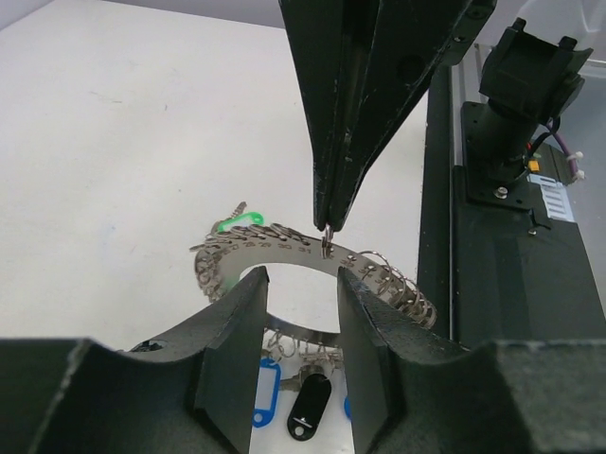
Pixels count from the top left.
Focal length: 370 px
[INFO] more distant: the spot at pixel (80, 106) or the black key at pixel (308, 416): The spot at pixel (80, 106).
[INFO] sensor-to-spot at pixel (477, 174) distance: 43.3 centimeters.
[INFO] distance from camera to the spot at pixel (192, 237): 36.5 centimeters.
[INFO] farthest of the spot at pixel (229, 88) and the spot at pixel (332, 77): The spot at pixel (229, 88).
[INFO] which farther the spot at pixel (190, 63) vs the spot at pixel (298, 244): The spot at pixel (190, 63).
